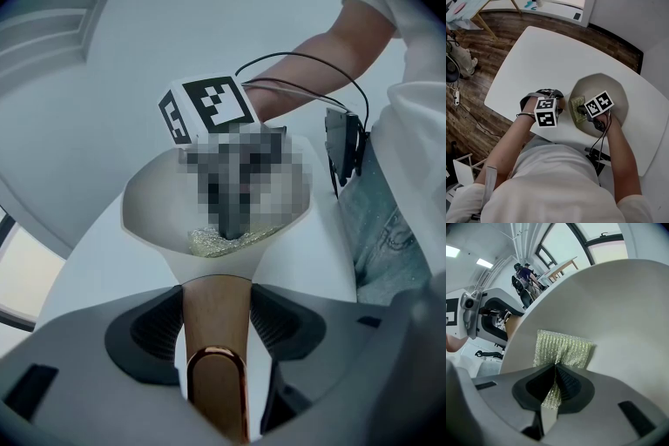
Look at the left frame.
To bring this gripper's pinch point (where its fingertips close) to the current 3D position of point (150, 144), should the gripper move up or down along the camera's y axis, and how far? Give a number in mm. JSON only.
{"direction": "up", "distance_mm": 668}

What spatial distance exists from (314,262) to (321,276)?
1.01 inches

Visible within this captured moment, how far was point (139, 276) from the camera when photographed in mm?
199

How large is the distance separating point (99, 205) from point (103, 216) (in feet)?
3.163

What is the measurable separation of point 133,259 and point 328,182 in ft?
1.715

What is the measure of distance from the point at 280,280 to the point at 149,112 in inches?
43.29

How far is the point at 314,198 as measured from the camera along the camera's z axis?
278mm

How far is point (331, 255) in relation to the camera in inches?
7.62

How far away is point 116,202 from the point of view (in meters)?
0.332

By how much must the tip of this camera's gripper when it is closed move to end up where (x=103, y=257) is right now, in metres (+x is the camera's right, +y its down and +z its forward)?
(-0.266, 0.027, 0.113)

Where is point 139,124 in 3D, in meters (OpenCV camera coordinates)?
(-0.604, -0.729, 0.716)

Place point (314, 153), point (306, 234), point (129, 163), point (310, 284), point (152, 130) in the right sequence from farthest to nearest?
1. point (129, 163)
2. point (152, 130)
3. point (314, 153)
4. point (306, 234)
5. point (310, 284)

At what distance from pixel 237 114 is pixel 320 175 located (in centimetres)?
36.8

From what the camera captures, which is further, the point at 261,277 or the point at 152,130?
the point at 152,130

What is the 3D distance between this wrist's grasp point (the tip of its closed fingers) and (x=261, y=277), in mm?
98

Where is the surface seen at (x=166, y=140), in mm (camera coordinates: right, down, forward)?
(-394, -591, 799)

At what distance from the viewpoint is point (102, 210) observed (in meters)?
0.935

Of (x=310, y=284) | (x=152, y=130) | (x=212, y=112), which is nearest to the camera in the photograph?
(x=212, y=112)

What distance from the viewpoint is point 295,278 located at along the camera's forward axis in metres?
0.179

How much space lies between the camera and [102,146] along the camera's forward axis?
0.765m

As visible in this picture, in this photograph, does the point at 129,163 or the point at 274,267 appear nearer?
the point at 274,267

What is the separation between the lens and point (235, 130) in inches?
3.96

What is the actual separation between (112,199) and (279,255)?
1434mm

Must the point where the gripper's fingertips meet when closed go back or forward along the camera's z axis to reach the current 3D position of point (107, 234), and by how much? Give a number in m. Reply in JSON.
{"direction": "forward", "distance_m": 0.151}

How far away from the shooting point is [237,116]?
3.88 inches

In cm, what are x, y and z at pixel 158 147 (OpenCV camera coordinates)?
(-48.2, -57.9, 85.5)
